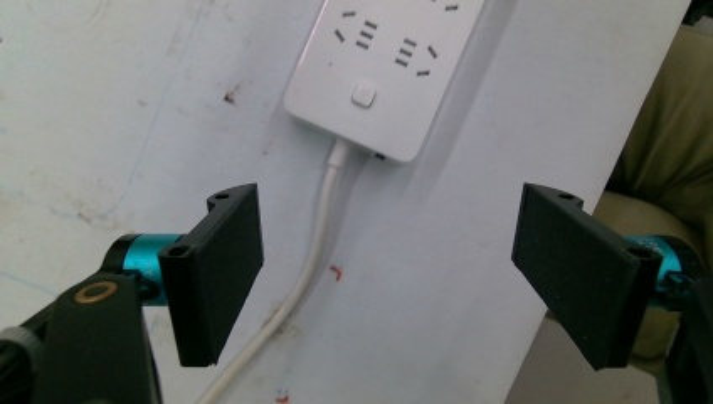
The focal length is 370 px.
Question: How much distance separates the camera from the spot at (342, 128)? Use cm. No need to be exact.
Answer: approx. 22 cm

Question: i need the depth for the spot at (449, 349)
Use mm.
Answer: approx. 252 mm

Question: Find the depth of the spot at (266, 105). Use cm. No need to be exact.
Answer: approx. 24 cm

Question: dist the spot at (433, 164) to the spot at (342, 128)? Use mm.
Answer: approx. 70 mm

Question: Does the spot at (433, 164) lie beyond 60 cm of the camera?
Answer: no

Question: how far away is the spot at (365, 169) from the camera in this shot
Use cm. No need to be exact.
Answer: approx. 25 cm

